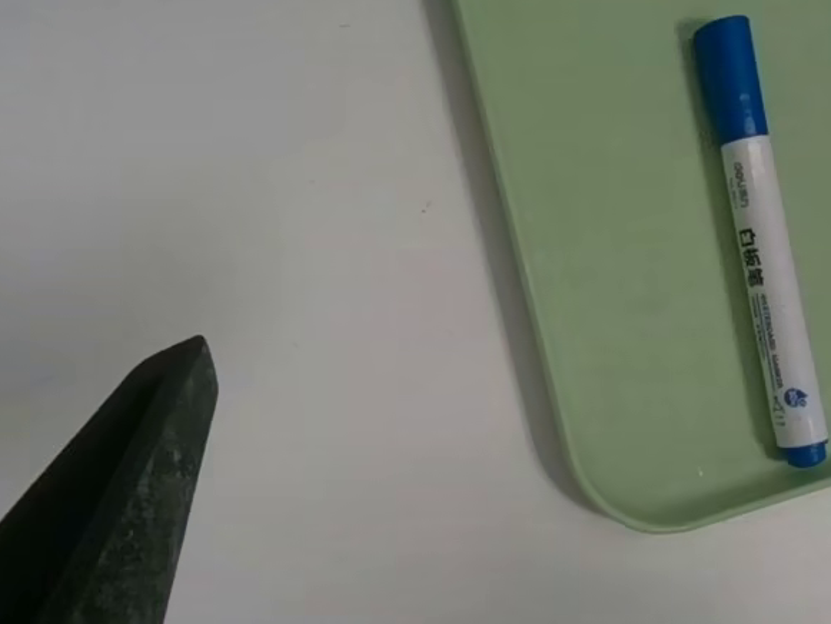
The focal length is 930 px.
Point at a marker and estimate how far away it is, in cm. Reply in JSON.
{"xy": [720, 42], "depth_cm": 28.8}
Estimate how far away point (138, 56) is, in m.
0.270
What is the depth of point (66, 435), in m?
0.268
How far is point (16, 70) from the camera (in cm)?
26.4
